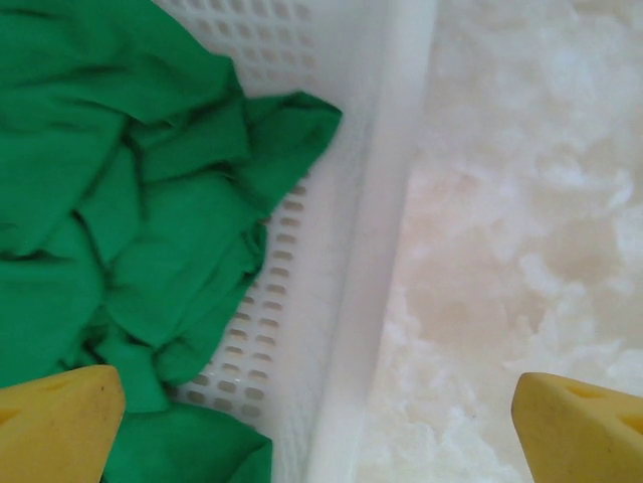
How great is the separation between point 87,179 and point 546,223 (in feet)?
0.77

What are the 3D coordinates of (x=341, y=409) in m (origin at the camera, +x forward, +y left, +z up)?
(0.111, -0.007, -0.046)

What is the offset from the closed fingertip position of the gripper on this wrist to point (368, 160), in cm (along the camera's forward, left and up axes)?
(2.7, -1.5, 6.0)

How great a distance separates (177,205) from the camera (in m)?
0.20

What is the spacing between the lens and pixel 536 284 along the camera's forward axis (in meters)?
0.21

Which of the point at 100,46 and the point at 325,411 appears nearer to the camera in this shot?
the point at 325,411

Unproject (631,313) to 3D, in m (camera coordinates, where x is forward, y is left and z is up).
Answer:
(0.200, -0.162, -0.035)

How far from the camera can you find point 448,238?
21.5 centimetres

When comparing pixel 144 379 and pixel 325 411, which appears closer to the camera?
pixel 325 411

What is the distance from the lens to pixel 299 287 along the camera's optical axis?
223 mm

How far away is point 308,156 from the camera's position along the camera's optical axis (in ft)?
0.71

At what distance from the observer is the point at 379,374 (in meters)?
0.21

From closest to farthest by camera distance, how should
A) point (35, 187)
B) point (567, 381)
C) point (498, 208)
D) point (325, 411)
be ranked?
point (567, 381), point (325, 411), point (35, 187), point (498, 208)

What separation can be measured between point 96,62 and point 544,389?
0.736 feet

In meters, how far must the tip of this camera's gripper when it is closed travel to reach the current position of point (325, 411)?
0.02

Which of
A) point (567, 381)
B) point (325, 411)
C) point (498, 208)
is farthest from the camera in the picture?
point (498, 208)

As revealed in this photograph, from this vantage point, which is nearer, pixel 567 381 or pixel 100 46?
pixel 567 381

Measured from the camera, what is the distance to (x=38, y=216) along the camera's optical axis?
0.19 m

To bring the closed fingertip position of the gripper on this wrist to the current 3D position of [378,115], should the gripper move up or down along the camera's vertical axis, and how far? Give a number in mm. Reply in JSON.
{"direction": "up", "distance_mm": 74}

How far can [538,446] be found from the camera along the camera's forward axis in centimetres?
8.5

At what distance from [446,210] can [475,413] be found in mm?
107

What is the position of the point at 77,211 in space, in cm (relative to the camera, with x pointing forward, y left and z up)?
(19.3, 11.7, 1.6)

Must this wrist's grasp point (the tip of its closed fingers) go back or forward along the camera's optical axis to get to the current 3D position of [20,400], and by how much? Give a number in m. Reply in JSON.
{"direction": "back", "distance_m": 0.021}

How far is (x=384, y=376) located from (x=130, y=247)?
149 millimetres

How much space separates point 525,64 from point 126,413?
287 millimetres

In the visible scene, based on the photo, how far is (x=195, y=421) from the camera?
0.20 m

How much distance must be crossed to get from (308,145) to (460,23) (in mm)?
116
